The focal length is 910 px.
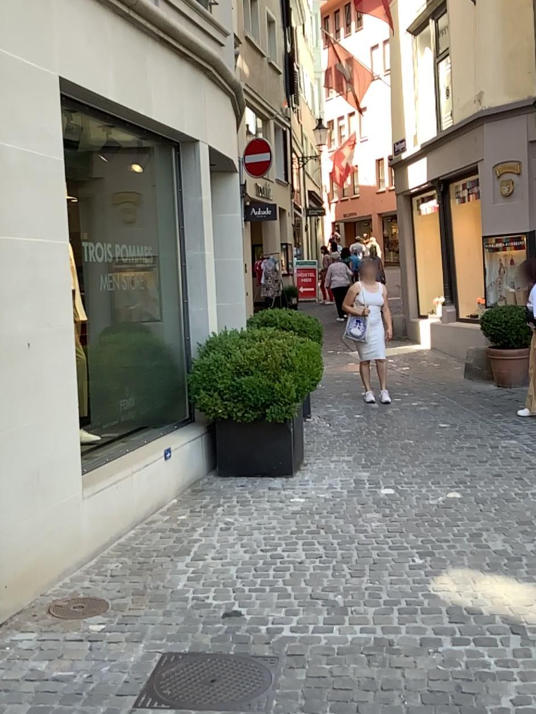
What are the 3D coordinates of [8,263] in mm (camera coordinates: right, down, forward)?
(-1283, -466, 4507)

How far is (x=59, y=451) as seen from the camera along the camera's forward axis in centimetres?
484

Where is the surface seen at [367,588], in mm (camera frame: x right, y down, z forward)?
(494, 1139, 4568)

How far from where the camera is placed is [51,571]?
479 centimetres

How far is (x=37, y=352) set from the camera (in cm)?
469

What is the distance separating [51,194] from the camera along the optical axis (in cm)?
479

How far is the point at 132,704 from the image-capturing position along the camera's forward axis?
3.49 metres

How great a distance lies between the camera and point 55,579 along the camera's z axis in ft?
15.8

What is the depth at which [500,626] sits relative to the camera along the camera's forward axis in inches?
160

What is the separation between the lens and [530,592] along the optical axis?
14.5ft

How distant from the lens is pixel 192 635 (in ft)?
13.5
